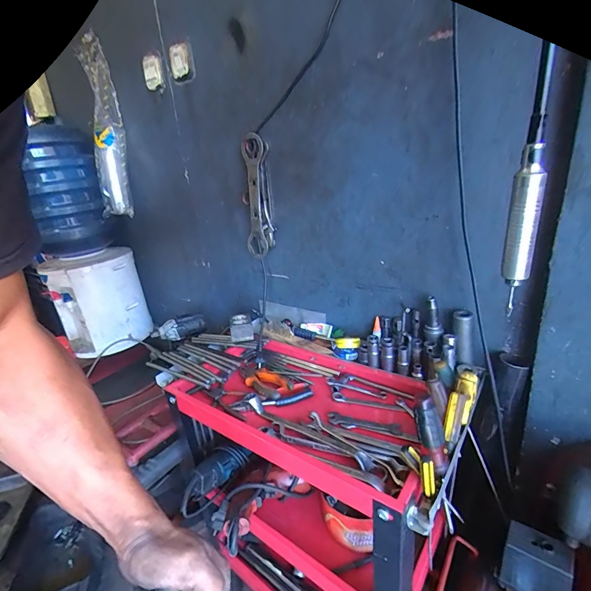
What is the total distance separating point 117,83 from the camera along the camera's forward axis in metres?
0.959

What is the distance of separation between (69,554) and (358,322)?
991 mm

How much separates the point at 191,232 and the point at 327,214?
48.0 centimetres

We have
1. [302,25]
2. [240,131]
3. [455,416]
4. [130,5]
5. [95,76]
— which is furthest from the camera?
[95,76]

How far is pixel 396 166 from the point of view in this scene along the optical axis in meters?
0.568

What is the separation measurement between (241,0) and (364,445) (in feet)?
2.744

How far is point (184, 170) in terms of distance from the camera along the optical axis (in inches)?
36.64

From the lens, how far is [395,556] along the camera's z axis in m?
0.420

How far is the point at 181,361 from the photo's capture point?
75.0 centimetres

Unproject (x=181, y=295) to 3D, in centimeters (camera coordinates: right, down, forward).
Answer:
(-38.7, -0.1, 115.5)

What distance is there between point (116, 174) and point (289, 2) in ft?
2.291

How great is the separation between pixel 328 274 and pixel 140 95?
0.720 meters

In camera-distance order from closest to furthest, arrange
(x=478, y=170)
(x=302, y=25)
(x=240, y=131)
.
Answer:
(x=478, y=170) < (x=302, y=25) < (x=240, y=131)

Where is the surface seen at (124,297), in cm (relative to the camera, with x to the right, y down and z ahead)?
(-57.3, 0.7, 113.5)

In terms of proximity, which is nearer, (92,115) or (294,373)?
(294,373)

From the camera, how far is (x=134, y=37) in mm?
859

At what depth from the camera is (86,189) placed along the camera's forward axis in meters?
1.046

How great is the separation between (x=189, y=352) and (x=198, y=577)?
534 mm

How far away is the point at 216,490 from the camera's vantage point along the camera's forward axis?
27.33 inches

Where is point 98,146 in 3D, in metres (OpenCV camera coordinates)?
(-0.586, -0.442, 1.008)

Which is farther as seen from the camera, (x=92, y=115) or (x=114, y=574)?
(x=92, y=115)

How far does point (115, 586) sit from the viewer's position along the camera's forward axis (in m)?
0.829

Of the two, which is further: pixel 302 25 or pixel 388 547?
pixel 302 25
